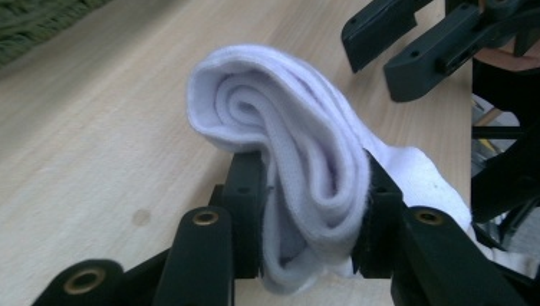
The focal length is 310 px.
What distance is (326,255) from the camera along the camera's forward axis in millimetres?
84

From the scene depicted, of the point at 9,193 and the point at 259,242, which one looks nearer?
the point at 259,242

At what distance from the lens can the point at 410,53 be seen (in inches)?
4.84

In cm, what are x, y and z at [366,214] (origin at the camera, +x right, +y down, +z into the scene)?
(2.4, 1.5, 7.7)

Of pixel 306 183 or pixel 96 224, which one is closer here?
pixel 306 183

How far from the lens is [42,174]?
108 mm

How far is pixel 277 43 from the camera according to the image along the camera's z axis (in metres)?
0.185

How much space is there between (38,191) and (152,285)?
69mm

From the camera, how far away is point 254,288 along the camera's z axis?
11.8 cm

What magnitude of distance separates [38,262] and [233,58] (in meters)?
0.087

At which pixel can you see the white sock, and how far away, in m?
[282, 141], 0.086 m

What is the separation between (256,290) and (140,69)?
0.108 metres

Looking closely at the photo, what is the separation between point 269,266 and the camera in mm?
86

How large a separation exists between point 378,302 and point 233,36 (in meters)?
0.151

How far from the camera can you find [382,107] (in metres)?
0.195

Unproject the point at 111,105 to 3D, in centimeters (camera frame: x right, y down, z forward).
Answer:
(-6.6, -2.0, 12.9)

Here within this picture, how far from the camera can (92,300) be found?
5.2cm
